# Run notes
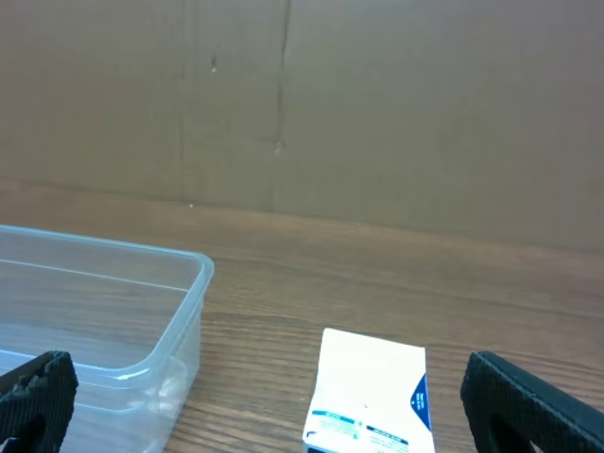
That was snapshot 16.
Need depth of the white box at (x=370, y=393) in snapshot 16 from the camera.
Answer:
28.8 centimeters
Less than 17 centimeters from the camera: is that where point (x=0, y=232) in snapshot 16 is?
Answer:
no
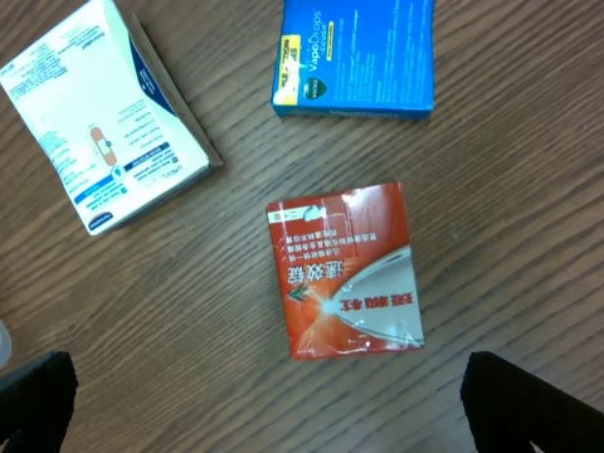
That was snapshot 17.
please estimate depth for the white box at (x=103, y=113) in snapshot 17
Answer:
21.0 centimeters
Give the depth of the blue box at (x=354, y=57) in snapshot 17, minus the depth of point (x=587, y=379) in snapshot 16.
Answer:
-17.2 centimeters
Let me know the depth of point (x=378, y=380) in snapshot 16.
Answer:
29.9 centimeters
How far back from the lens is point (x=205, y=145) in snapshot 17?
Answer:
22.5 centimeters
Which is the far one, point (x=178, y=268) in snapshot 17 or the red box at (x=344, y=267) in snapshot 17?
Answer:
point (x=178, y=268) in snapshot 17
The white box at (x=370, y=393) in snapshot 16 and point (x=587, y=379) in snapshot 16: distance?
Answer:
22.1 centimeters
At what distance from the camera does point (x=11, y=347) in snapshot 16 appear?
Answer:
33.2 centimeters
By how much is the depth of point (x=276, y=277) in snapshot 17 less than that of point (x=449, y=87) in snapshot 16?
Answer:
30.8 centimeters
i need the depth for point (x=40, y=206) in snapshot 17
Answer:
25.7 centimeters
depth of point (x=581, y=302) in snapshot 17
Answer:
23.9 centimeters
